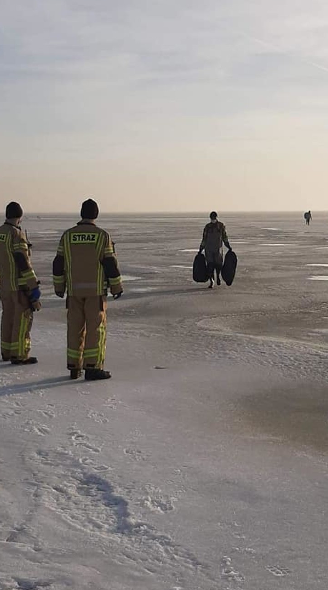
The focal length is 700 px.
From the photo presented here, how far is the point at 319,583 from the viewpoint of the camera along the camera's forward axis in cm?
309

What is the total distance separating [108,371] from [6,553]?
4014 millimetres

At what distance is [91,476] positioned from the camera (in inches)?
171

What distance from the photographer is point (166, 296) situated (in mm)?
13377

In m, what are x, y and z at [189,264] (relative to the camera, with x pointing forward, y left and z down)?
(21.24, -0.77, -0.93)

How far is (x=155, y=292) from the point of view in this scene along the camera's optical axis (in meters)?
14.0

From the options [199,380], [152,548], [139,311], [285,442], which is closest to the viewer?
[152,548]

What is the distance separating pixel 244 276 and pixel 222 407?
11.6m

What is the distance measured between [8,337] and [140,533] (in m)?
4.63

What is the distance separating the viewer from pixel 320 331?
9.60 m

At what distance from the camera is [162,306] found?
1199cm

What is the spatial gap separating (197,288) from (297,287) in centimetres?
212

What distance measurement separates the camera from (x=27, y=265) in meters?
7.67

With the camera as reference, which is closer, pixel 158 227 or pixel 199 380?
pixel 199 380

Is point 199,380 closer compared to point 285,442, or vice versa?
point 285,442

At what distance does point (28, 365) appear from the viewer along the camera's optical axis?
7.71 meters

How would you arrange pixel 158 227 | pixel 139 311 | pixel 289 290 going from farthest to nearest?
pixel 158 227 → pixel 289 290 → pixel 139 311

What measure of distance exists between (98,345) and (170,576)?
159 inches

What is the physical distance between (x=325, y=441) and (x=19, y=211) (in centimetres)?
435

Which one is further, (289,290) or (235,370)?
(289,290)

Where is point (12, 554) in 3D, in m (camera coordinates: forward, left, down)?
(3.32, 0.72, 1.23)

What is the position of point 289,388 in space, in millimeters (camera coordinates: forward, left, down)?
(6607, -1191, 890)

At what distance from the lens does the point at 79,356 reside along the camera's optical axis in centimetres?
710
